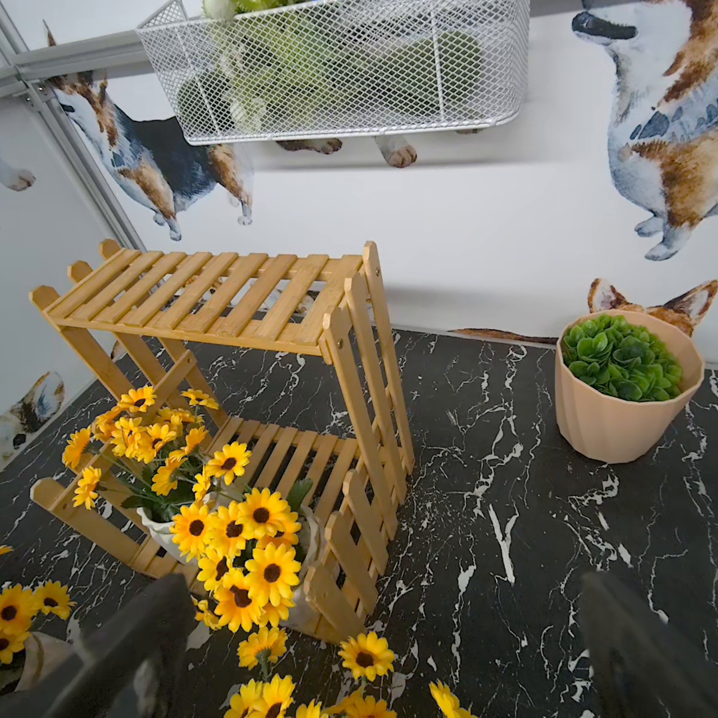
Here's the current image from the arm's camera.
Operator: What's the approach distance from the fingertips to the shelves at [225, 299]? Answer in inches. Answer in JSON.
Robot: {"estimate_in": 10}
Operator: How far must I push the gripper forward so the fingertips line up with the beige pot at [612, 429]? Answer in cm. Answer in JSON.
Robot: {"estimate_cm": 28}
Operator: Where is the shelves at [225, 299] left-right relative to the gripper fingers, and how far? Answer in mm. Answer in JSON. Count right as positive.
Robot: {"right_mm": -130}
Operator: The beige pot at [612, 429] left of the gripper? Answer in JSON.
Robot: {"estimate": false}
